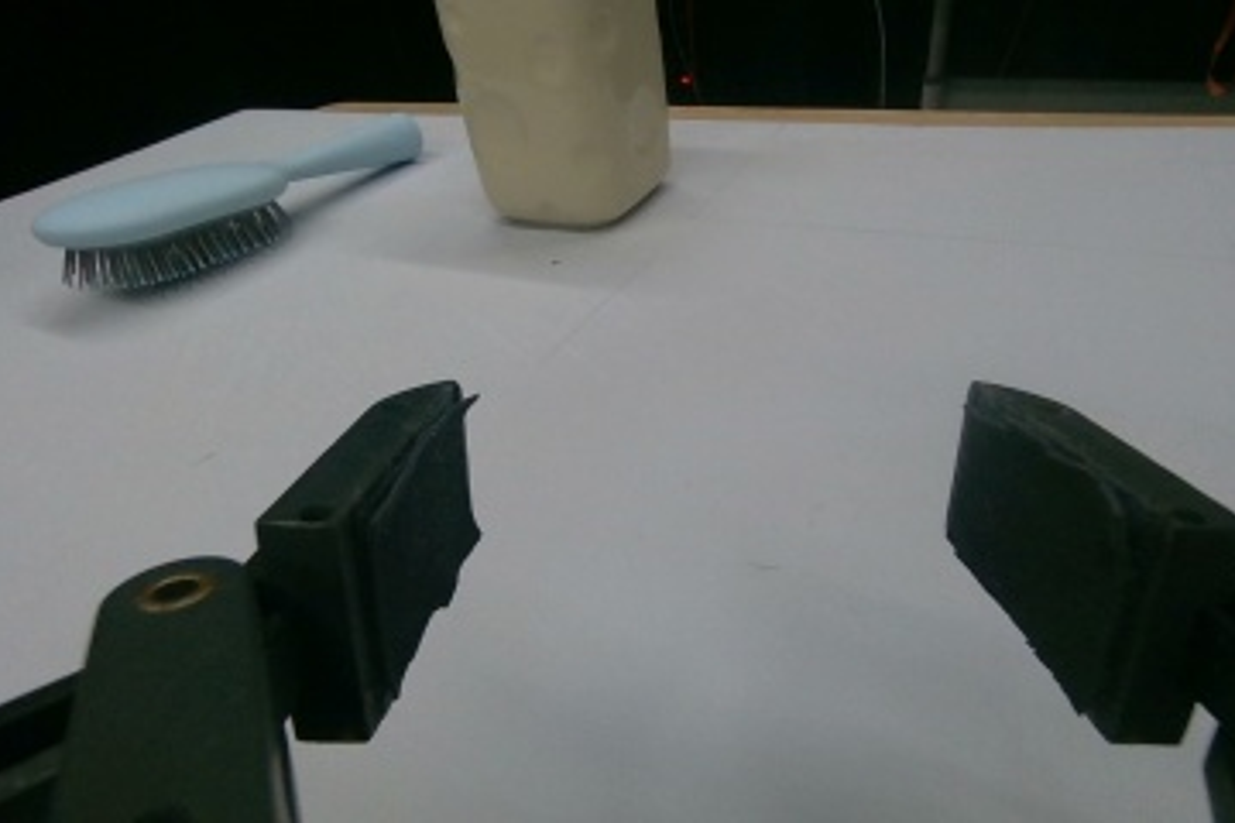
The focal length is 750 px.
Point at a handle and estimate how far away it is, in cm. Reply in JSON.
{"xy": [385, 145], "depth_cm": 46.8}
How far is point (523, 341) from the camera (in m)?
0.28
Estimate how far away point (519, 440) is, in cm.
23.5
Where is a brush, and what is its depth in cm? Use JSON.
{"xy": [152, 231], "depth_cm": 33.9}
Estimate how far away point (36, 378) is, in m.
0.30
